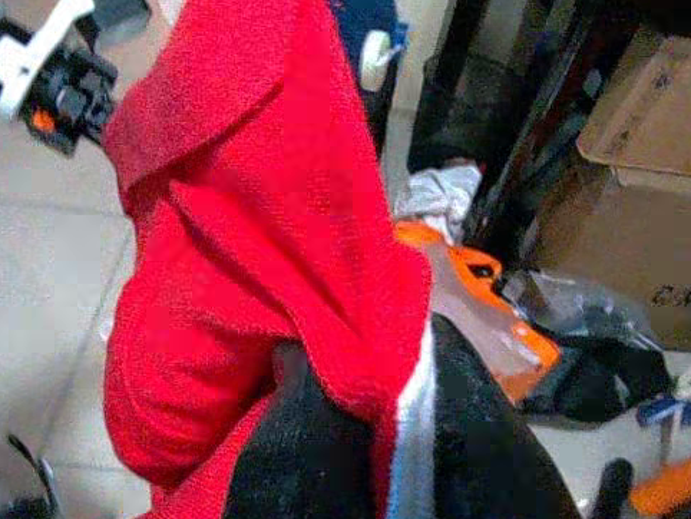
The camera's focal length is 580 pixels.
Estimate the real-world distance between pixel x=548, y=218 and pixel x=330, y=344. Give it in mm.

roughly 939 millimetres

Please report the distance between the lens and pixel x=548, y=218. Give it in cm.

roughly 95.0 centimetres

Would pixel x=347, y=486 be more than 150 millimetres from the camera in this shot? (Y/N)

N

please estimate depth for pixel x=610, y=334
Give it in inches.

roughly 36.8 inches

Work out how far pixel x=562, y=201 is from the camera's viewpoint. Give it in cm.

roughly 91.3 centimetres

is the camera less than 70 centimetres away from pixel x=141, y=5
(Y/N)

Y

